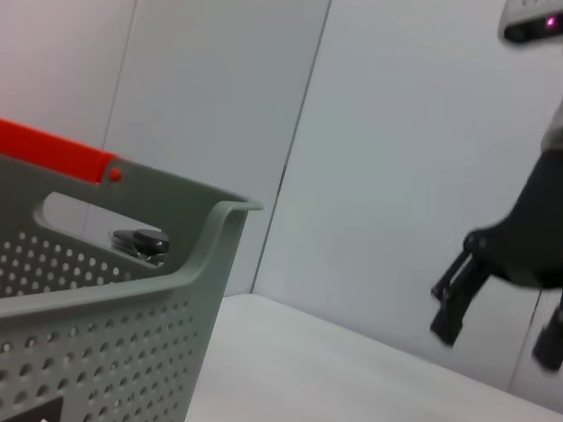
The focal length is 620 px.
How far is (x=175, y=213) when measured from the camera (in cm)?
38.9

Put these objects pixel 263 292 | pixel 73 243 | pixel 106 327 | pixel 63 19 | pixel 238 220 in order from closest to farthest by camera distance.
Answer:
1. pixel 106 327
2. pixel 238 220
3. pixel 73 243
4. pixel 63 19
5. pixel 263 292

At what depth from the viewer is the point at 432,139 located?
858 millimetres

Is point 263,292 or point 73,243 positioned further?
point 263,292

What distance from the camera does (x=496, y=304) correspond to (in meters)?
0.829

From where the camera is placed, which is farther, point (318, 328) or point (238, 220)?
point (318, 328)

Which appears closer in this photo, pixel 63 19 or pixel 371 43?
pixel 63 19

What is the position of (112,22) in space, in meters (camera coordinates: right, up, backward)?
(-0.150, 0.168, -0.558)

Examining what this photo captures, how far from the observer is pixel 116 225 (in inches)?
25.08

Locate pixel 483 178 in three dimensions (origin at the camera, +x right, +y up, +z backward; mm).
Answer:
(269, 43, -835)

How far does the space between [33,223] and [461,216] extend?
58.5cm

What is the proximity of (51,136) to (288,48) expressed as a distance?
478mm

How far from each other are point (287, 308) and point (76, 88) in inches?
19.16

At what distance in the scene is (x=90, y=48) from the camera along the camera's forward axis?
0.543 metres

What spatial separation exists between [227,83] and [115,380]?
52.9 cm

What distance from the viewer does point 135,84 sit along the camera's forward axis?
23.81 inches

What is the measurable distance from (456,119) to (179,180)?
55.7 centimetres

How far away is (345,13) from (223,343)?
50.7 cm

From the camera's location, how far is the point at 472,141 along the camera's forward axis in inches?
33.07

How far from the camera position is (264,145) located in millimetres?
860

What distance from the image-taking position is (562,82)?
0.804m

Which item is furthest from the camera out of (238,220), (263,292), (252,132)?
(263,292)

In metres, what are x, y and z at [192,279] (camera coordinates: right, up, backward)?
(-0.040, -0.031, -0.281)
